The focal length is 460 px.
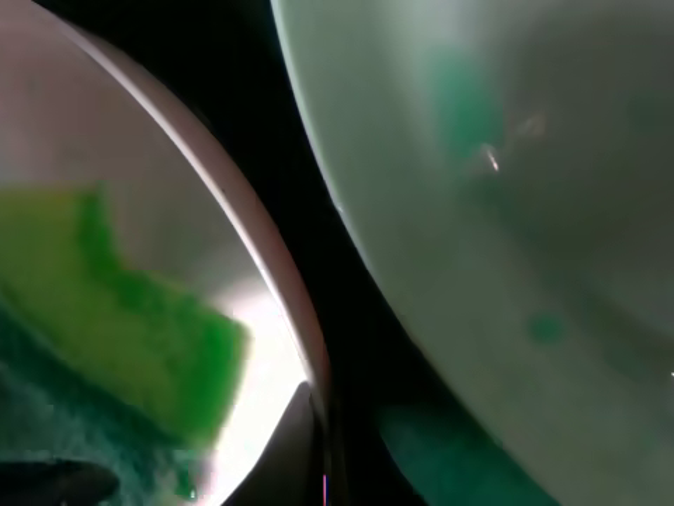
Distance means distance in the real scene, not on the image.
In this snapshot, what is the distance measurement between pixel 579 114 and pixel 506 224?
0.063ft

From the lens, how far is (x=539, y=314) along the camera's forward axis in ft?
0.257

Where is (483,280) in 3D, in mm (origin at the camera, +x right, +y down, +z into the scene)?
(25, 5, 80)

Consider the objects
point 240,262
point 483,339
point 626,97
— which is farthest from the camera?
point 240,262

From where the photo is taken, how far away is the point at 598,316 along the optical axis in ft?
0.245

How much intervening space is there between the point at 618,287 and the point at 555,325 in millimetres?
11

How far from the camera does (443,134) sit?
0.074m

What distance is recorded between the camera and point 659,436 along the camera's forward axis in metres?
0.075

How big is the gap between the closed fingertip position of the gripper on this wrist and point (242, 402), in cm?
3.2

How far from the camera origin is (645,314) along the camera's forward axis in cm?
7.2

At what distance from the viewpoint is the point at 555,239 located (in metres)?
0.073

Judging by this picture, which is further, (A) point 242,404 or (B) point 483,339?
(A) point 242,404

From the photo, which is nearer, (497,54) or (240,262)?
(497,54)

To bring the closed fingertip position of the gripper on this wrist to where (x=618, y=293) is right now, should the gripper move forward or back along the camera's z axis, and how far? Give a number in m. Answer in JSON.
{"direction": "back", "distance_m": 0.023}

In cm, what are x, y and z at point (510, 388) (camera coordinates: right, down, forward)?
(3.1, 2.4, 8.2)

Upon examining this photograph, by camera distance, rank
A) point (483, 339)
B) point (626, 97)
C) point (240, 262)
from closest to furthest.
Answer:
1. point (626, 97)
2. point (483, 339)
3. point (240, 262)

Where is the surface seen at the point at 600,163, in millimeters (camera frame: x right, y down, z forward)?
(38, -13, 66)

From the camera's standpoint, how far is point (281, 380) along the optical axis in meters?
0.111

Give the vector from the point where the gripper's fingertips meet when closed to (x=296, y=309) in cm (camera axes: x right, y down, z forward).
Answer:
(-0.5, -2.2, 0.3)

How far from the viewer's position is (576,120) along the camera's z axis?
0.065 m

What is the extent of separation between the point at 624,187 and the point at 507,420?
0.145 ft

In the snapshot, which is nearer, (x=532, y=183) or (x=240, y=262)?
(x=532, y=183)

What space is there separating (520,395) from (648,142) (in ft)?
0.149

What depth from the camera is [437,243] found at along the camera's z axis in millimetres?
81
